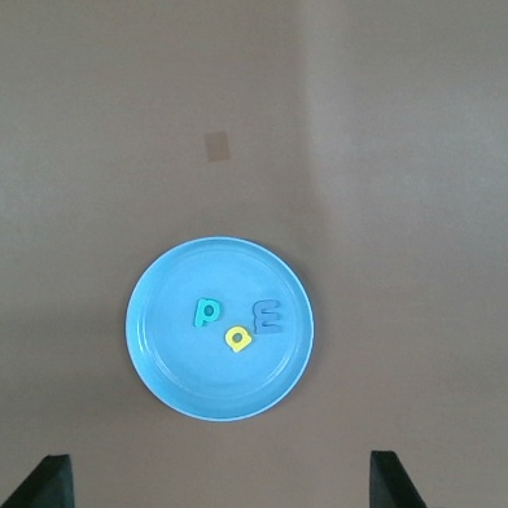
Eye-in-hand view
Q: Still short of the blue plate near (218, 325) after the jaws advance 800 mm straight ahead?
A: no
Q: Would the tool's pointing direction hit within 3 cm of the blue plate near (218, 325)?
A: no
